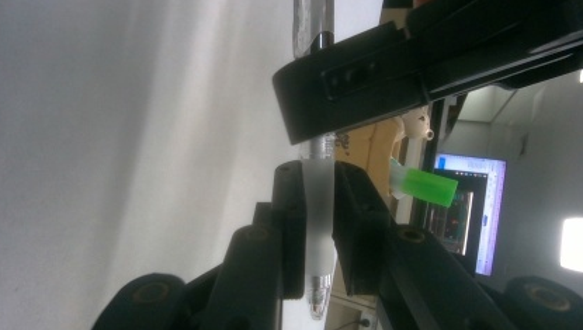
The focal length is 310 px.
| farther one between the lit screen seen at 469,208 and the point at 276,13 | lit screen seen at 469,208 |
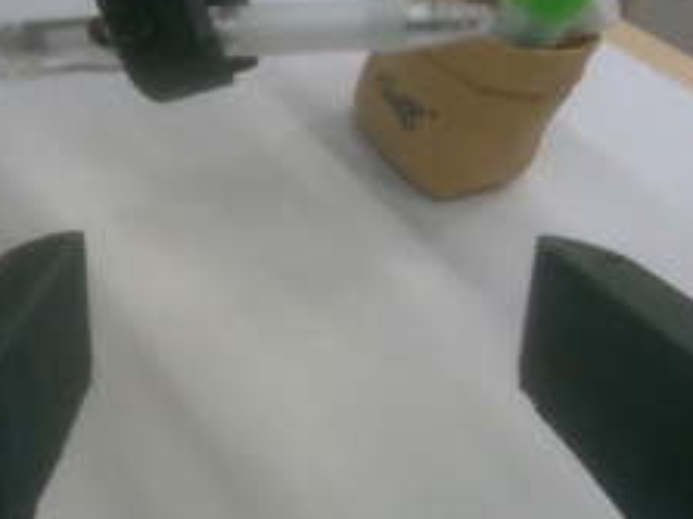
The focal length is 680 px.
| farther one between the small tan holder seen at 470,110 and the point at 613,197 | point at 613,197 |
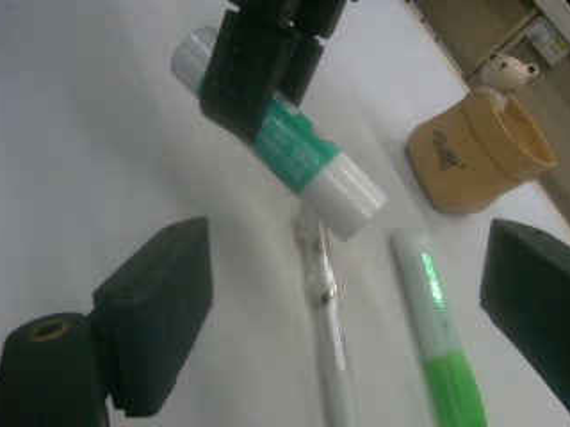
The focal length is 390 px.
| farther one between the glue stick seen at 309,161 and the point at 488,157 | point at 488,157 |
